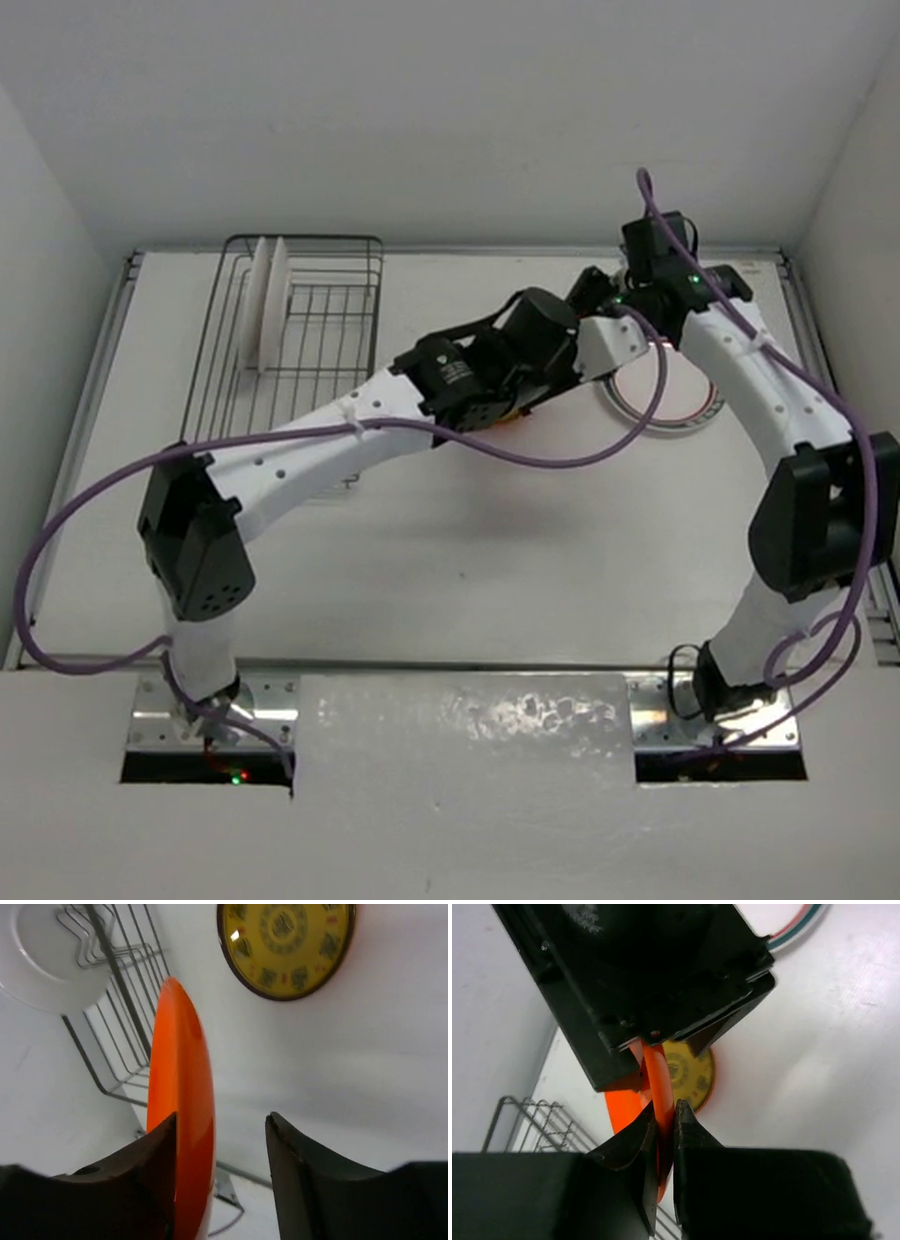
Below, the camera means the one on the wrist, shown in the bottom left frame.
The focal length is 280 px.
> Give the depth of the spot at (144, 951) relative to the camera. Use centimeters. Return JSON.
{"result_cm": 43.5}
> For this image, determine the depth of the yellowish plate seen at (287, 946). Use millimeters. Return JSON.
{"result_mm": 278}
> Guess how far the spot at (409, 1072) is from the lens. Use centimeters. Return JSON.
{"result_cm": 26.9}
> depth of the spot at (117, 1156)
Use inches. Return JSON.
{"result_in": 3.4}
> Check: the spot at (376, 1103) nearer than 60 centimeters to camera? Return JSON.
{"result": true}
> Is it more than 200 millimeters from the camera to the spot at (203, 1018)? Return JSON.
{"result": true}
